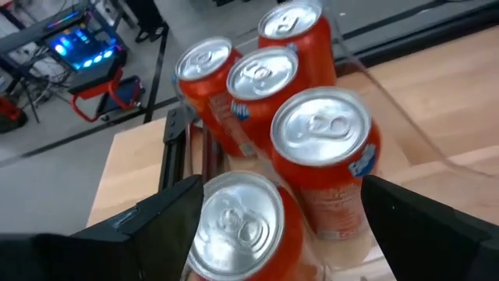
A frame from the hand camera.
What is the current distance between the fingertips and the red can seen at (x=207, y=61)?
149 mm
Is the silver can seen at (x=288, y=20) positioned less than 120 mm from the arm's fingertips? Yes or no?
No
